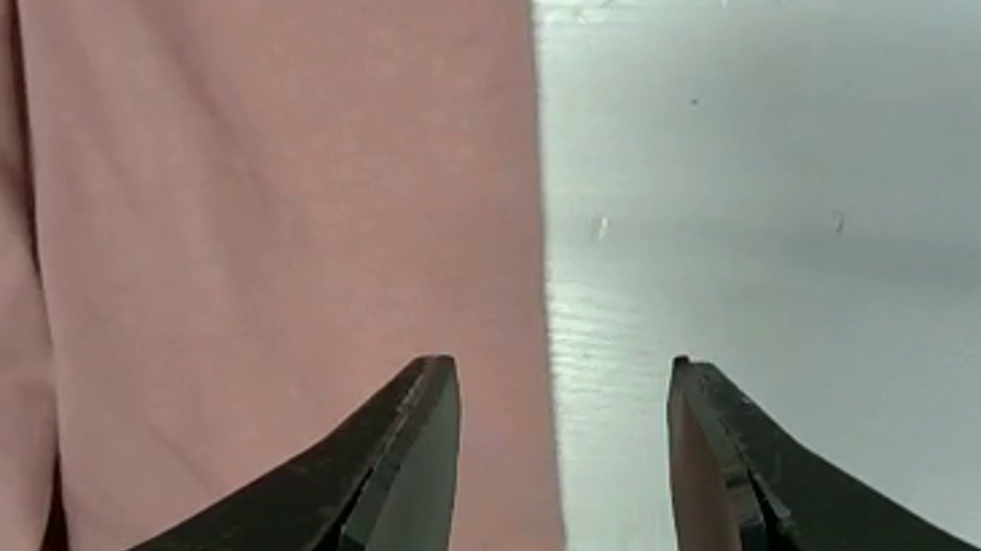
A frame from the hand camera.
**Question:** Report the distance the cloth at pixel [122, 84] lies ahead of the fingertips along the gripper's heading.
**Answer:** The cloth at pixel [122, 84] is 3.9 inches ahead.

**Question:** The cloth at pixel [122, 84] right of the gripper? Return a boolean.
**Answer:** False

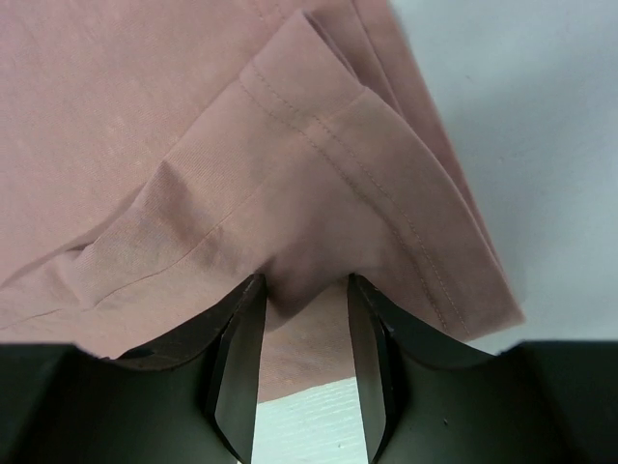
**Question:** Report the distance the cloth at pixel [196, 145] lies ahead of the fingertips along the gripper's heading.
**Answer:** The cloth at pixel [196, 145] is 1.0 inches ahead.

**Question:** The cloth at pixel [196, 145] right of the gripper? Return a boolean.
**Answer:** False

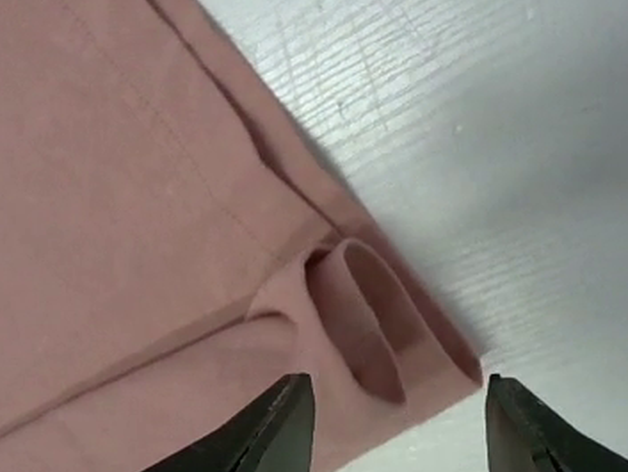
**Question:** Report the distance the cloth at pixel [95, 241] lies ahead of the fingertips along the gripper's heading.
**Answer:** The cloth at pixel [95, 241] is 2.9 inches ahead.

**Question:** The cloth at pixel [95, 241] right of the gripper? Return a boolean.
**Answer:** False

